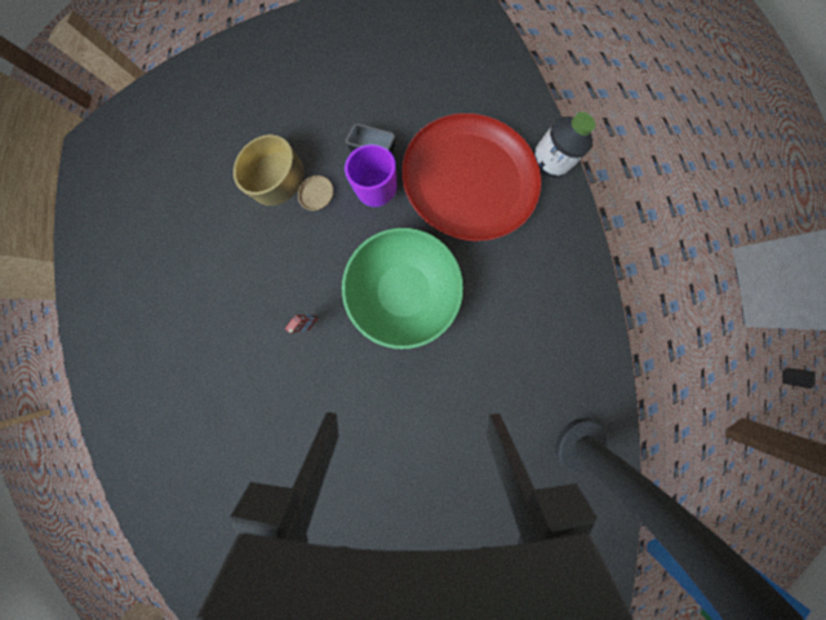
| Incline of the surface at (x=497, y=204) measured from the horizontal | 0° |
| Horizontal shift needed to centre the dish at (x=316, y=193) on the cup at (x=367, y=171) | 9 centimeters |
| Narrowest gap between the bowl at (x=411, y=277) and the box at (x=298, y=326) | 5 centimeters |
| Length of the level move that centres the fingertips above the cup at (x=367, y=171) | 25 centimeters |
